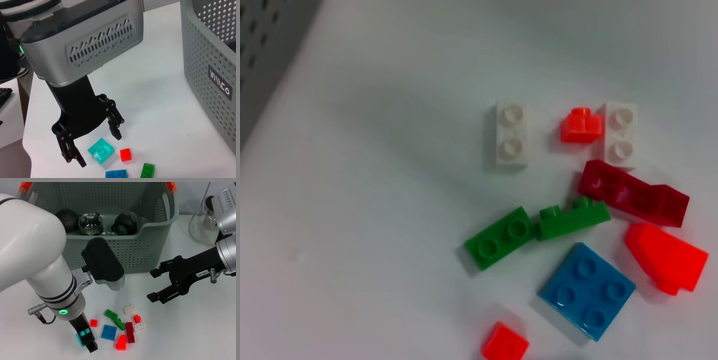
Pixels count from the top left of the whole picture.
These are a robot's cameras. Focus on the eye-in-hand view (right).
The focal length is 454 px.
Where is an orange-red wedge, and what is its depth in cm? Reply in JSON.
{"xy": [667, 257], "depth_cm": 20.1}
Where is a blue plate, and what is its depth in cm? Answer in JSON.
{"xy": [586, 292], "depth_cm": 20.1}
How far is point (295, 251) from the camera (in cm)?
20.6
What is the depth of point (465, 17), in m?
0.226
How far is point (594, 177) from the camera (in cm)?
20.6
